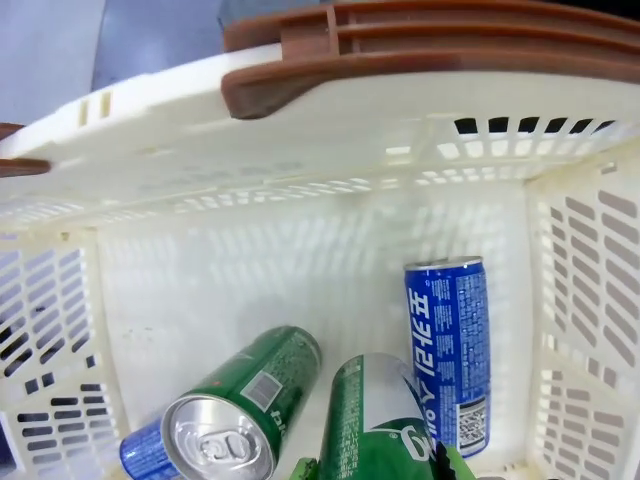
Q: How far back from the lens is pixel [426, 247] in centimetres? Round it.
A: It's 24 centimeters away.
Q: So how far away from us is pixel [179, 223] in this picture in centimetres? Round it.
A: It's about 26 centimeters away.
Q: Estimate the camera's range to pixel [279, 215]. Report lengths in centimetres. Round it.
A: 25 centimeters or so.
Q: Which is further into the scene, pixel [450, 215] or pixel [193, 359]?
A: Looks like pixel [193, 359].
Q: Work out how far pixel [136, 394] is from the camera's viewpoint. Report lengths in centimetres. Round it.
A: The camera is 30 centimeters from pixel [136, 394].
Q: Find out if pixel [265, 322] is farther than 19 centimeters from the camera
A: Yes
